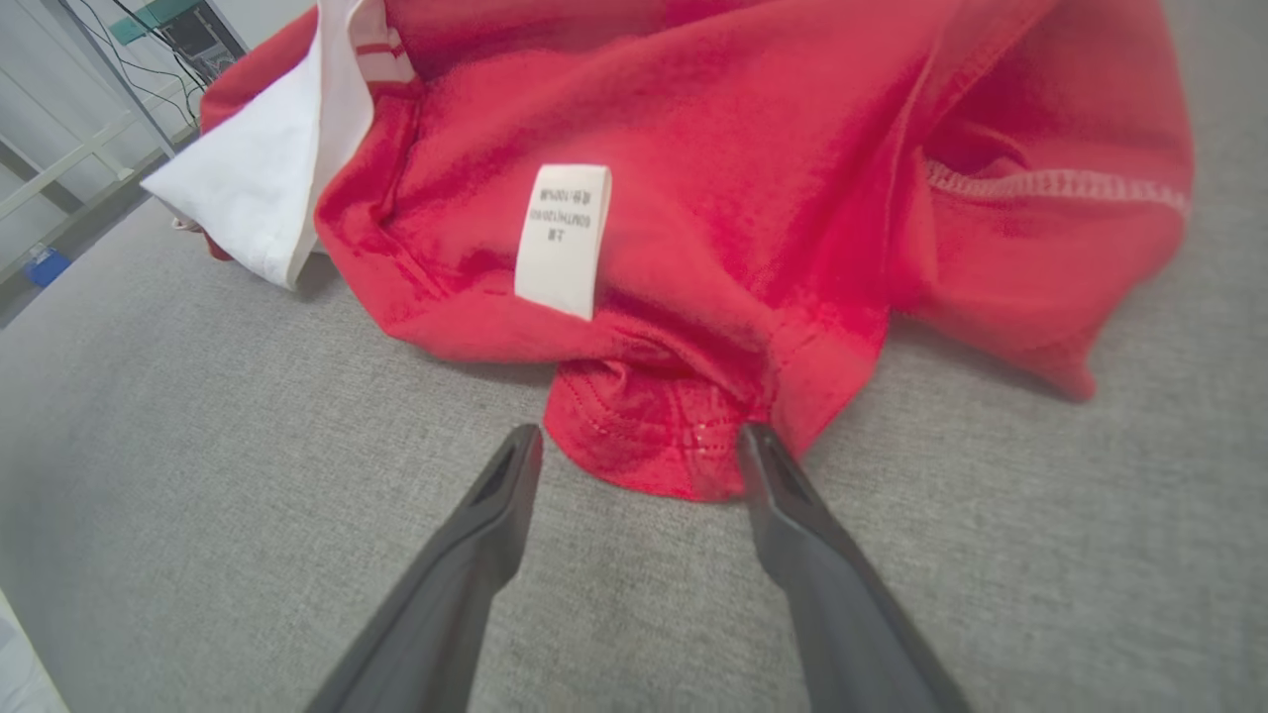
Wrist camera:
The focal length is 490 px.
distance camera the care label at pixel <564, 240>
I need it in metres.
0.107

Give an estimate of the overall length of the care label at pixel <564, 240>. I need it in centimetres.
3.1

